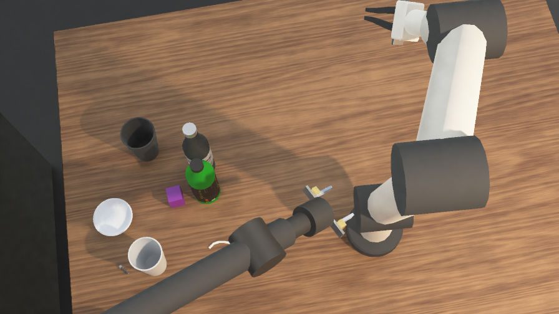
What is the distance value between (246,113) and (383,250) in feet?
1.608

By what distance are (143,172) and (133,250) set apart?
240mm

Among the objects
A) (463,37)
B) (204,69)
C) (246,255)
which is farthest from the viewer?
(204,69)

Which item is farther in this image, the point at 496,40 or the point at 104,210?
the point at 104,210

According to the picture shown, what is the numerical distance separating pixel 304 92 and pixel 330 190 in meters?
0.275

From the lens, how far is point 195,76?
5.746ft

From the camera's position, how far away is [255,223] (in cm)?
117.0

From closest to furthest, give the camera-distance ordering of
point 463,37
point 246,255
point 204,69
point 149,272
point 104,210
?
point 463,37 < point 246,255 < point 149,272 < point 104,210 < point 204,69

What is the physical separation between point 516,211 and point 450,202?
2.625ft

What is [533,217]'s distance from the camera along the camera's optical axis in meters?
1.592

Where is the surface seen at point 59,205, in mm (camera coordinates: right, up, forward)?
(-846, -189, 2580)

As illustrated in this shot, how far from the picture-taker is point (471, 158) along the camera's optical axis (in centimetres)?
86.9

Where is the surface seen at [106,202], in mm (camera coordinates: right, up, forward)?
(-416, -110, 1615)

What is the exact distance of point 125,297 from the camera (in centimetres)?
154.7

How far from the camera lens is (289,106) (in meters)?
1.713

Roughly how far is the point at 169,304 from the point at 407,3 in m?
0.681

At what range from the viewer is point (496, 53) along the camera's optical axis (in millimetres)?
1108

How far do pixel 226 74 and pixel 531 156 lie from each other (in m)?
0.796

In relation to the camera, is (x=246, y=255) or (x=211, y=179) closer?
(x=246, y=255)

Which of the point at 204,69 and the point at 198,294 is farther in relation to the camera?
the point at 204,69

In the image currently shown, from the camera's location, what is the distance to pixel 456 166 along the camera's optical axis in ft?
2.840

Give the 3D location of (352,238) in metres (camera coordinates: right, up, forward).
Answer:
(0.168, -0.188, 1.548)

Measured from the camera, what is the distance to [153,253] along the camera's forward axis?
5.148 feet
